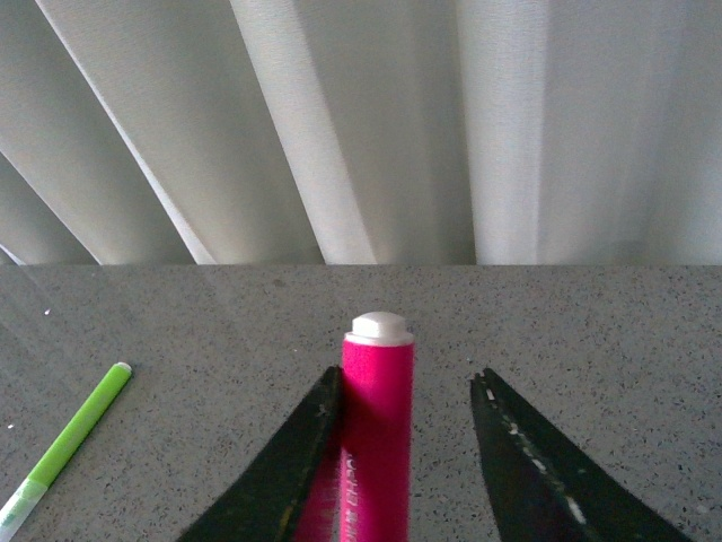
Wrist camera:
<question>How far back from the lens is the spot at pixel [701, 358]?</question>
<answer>26.5 cm</answer>
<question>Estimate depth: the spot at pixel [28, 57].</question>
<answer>36.8 cm</answer>
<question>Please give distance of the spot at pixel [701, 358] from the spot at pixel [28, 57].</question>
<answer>53.9 cm</answer>
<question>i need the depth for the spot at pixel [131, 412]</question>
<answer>34.5 cm</answer>
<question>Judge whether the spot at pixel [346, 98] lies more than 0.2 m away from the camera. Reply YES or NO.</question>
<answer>YES</answer>
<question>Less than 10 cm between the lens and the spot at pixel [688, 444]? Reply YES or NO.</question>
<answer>NO</answer>
